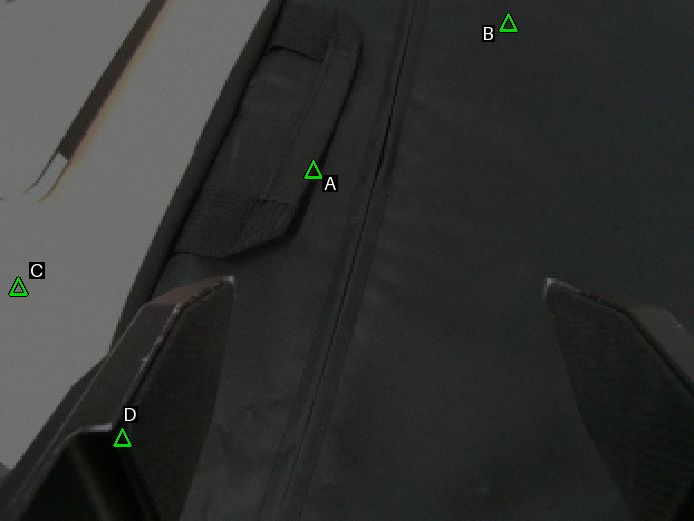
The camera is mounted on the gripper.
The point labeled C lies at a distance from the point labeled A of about 14 centimeters.
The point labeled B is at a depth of 26 centimeters.
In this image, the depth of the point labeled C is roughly 20 centimeters.
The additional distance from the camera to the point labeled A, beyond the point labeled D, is 16 centimeters.
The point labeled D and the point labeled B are 29 centimeters apart.
